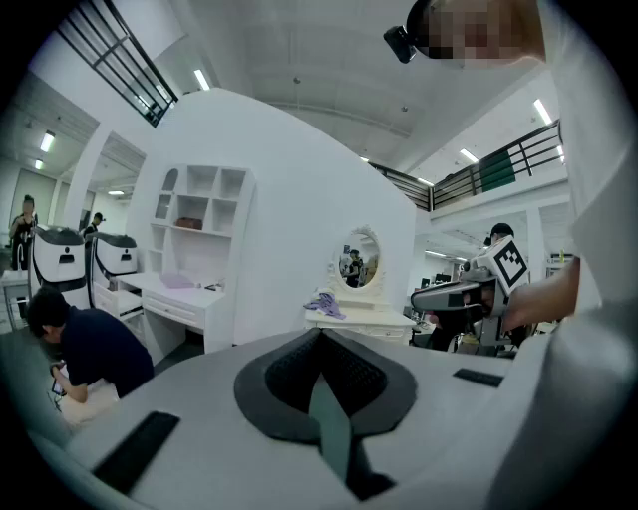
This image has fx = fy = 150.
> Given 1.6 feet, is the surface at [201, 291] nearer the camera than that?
no
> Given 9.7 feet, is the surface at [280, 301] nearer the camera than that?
yes
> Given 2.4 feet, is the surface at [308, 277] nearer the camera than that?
no
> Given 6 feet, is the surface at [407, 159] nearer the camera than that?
no
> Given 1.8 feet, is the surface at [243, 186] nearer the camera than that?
no
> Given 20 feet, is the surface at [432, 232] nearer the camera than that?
yes
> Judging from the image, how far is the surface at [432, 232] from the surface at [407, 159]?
9.6 feet
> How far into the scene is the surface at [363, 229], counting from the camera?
5.0 feet
